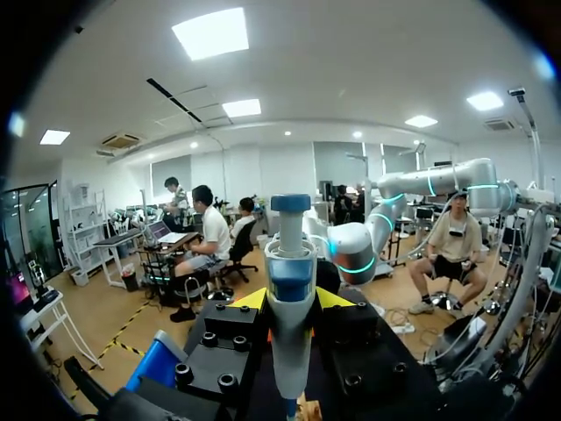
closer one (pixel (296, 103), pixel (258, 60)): pixel (258, 60)
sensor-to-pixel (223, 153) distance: 497 centimetres
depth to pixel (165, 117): 226 centimetres
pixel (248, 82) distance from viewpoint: 187 centimetres
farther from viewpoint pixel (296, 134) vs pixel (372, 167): pixel (372, 167)
